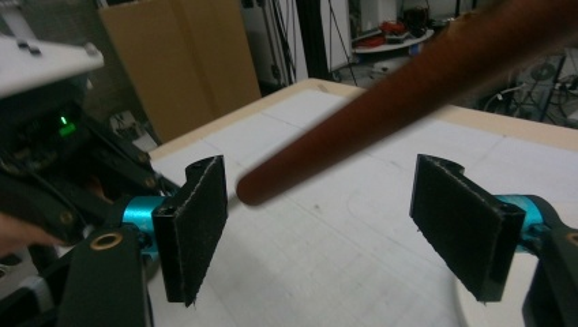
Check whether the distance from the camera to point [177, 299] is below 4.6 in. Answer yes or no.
yes
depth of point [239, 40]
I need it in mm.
The depth is 1820 mm.
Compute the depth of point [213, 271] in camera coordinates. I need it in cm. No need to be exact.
Somewhere near 29 cm.
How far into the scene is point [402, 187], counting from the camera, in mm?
334 mm, roughly.
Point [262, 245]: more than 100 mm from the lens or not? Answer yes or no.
yes
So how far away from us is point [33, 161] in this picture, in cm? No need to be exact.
17 cm, roughly.
